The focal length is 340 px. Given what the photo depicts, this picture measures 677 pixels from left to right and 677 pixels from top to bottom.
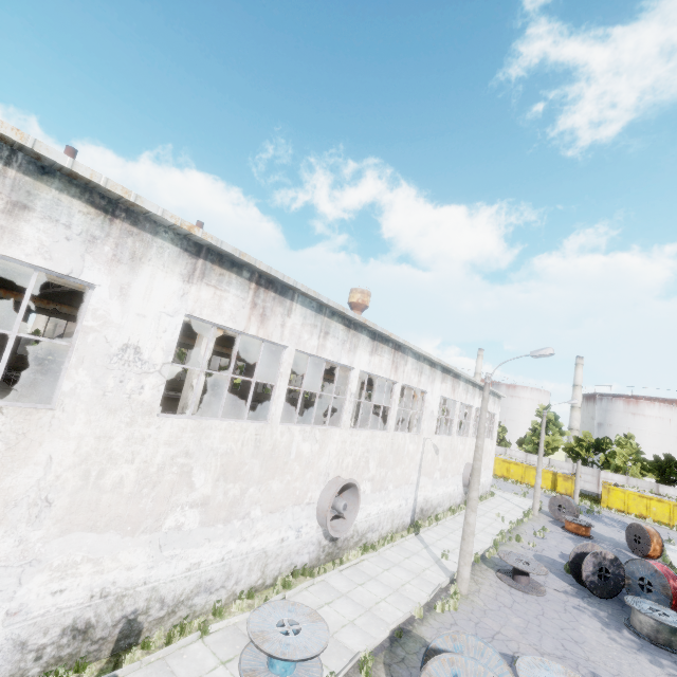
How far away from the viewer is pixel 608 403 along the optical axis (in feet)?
234

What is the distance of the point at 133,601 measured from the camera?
805 centimetres

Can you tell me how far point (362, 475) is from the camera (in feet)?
51.0

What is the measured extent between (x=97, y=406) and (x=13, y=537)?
2.61 metres

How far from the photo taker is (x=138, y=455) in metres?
7.96

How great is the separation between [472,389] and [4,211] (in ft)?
92.8

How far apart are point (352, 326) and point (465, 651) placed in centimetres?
1036

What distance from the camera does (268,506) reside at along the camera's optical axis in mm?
11188

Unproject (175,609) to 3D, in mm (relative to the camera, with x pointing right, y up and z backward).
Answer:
(-4281, -7108, -8867)

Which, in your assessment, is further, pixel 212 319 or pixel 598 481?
pixel 598 481

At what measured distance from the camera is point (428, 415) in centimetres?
2111

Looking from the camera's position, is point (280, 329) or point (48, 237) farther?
point (280, 329)

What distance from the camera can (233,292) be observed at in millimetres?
9719

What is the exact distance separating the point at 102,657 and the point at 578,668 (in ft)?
44.0

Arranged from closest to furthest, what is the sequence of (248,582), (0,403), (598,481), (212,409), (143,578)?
(0,403), (143,578), (248,582), (212,409), (598,481)

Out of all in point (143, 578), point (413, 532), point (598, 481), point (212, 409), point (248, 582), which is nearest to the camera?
point (143, 578)

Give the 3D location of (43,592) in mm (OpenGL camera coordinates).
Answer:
(-5851, -5052, -6723)

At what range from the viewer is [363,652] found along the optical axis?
29.9 ft

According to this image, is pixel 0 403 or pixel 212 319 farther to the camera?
pixel 212 319

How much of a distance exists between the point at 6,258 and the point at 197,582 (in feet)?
29.6

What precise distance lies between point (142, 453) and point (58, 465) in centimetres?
157

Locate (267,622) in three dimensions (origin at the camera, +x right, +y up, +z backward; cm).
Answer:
(-180, -715, -852)

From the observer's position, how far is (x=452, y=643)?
25.5 feet
